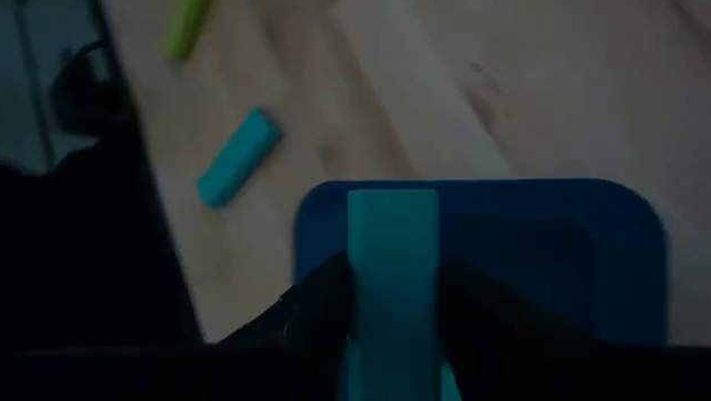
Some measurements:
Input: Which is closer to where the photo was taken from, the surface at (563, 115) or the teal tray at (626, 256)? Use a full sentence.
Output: Looking at the surface at (563, 115) and the teal tray at (626, 256), the camera sits closer to the teal tray at (626, 256).
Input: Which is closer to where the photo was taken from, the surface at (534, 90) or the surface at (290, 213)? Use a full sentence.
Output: Looking at the surface at (534, 90) and the surface at (290, 213), the camera sits closer to the surface at (534, 90).
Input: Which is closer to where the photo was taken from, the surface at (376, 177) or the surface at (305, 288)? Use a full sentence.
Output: Looking at the surface at (376, 177) and the surface at (305, 288), the camera sits closer to the surface at (305, 288).
